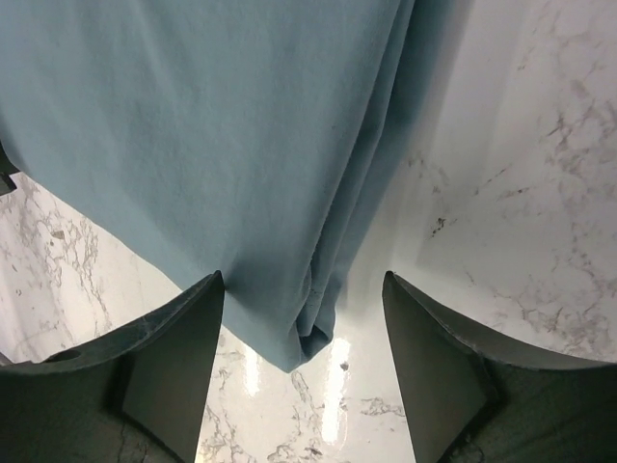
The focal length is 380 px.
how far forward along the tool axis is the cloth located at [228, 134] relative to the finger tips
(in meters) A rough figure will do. That'd be 0.05 m.
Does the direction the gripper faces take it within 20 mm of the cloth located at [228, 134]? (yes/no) No
